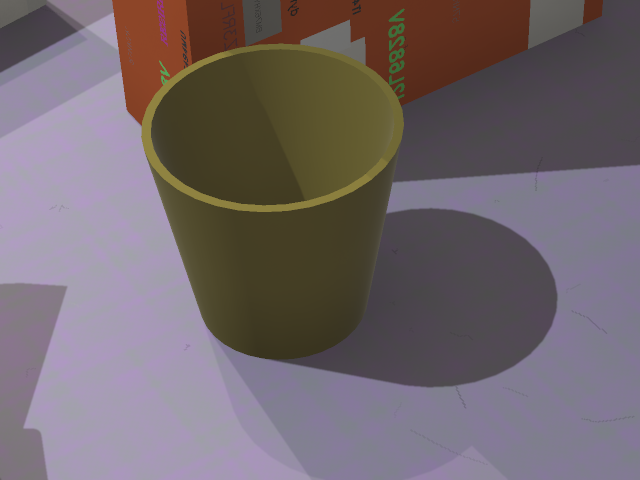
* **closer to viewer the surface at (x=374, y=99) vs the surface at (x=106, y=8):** surface at (x=374, y=99)
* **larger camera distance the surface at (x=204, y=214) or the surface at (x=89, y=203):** surface at (x=89, y=203)
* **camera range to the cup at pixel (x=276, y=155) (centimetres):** 62.8
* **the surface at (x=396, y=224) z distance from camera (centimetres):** 65.6
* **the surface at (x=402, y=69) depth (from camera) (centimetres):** 69.1
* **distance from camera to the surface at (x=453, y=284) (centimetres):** 63.3
